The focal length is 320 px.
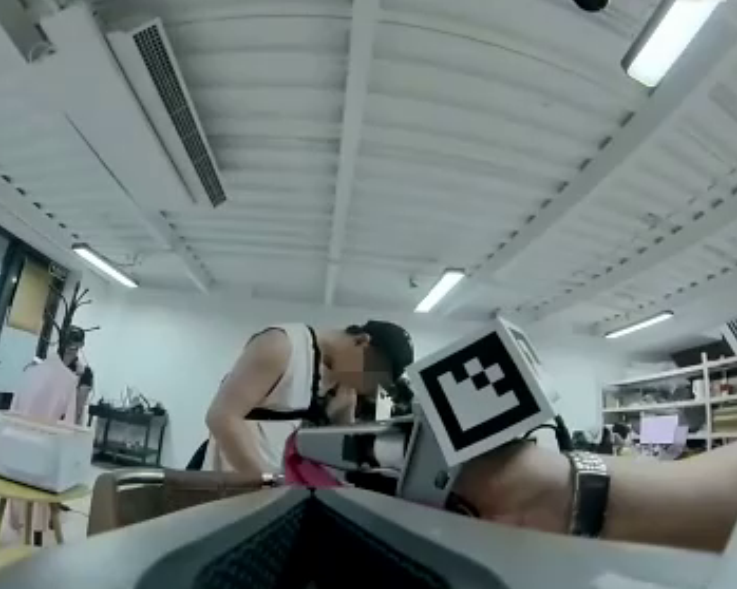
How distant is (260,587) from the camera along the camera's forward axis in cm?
6.3

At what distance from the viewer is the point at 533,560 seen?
2.15 inches

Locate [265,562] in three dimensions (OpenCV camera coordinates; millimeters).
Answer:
(-26, 73, 66)

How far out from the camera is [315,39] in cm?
153.2

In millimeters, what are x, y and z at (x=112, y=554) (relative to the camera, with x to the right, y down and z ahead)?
(-57, 60, 44)

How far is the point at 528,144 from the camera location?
217.6cm

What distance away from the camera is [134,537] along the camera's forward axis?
0.170 feet

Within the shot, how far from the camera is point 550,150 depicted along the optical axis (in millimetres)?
2202

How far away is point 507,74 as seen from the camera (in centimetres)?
172.2

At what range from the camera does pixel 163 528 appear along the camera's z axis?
0.06 metres

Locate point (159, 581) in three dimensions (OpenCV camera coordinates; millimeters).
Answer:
(-41, 59, 41)

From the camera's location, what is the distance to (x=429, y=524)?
0.07m
